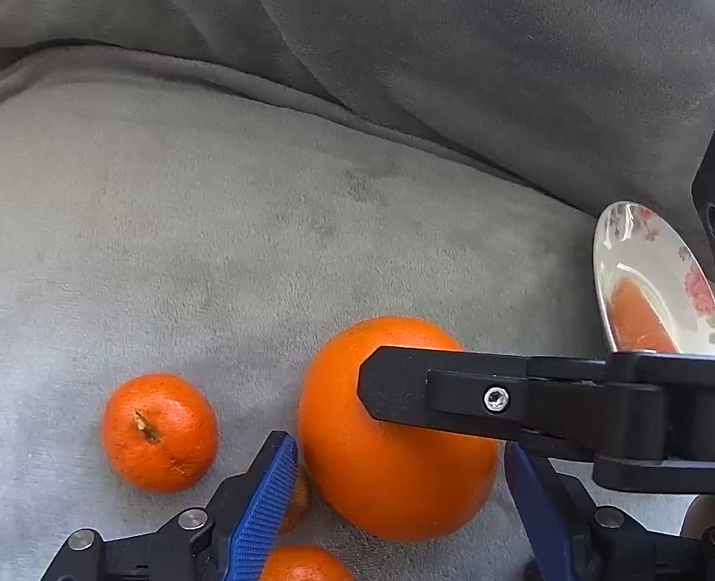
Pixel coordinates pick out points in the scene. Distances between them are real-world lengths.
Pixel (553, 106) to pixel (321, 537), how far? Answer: Best guess: 231 mm.
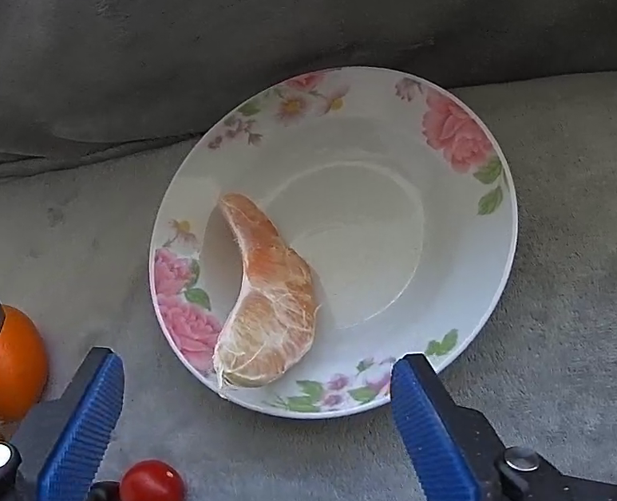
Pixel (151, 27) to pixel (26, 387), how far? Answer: Best guess: 214 mm.
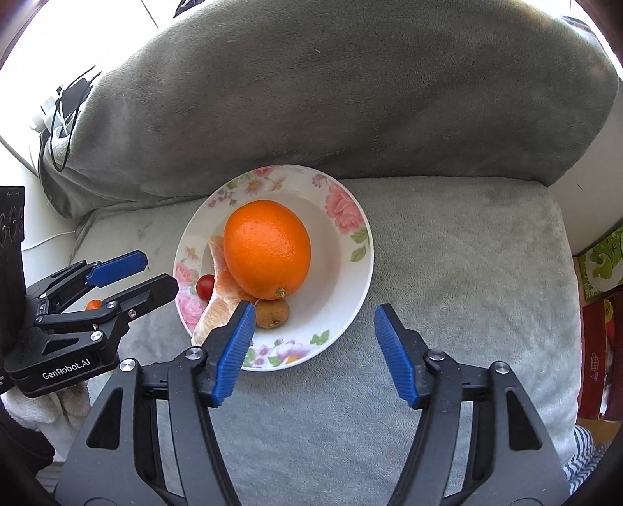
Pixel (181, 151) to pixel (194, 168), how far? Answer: Best guess: 34 mm.
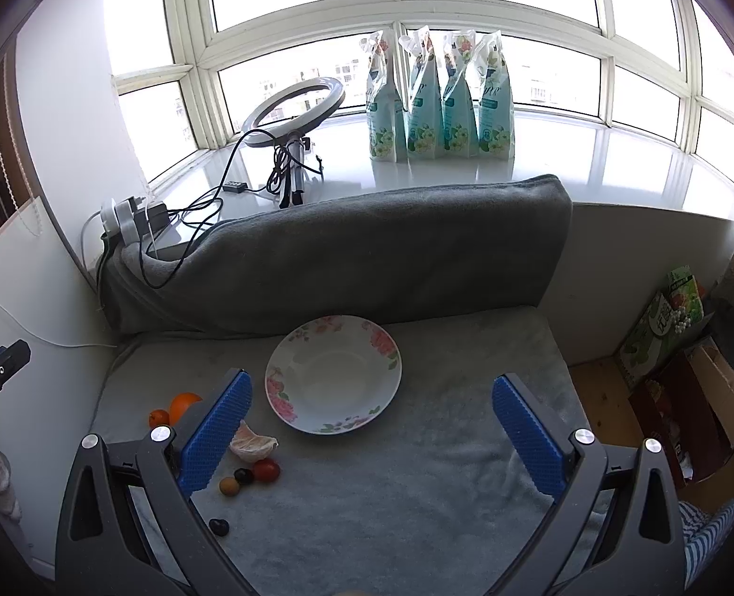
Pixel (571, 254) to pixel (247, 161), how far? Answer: Best guess: 708 mm.
